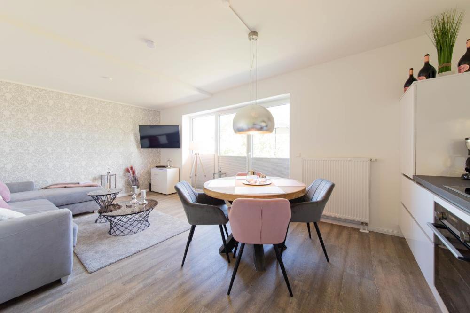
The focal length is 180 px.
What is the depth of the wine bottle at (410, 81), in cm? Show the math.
Endpoints: (412, 68), (404, 92)
Physical size ≈ 29.3 cm
Size in the image = √((412 - 404)² + (92 - 68)²) = 25 px
Depth = focal length × physical size / size in the image = 180 × 29.3 / 25 = 211.0 cm
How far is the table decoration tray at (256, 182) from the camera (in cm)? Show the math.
Endpoints: (241, 182), (271, 182)
Physical size ≈ 35.4 cm
Size in the image = 271 - 241 = 30 px
Depth = focal length × physical size / size in the image = 180 × 35.4 / 30 = 212.4 cm
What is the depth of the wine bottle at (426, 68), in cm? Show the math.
Endpoints: (426, 53), (426, 79)
Physical size ≈ 26.0 cm
Size in the image = 79 - 53 = 26 px
Depth = focal length × physical size / size in the image = 180 × 26.0 / 26 = 180.0 cm
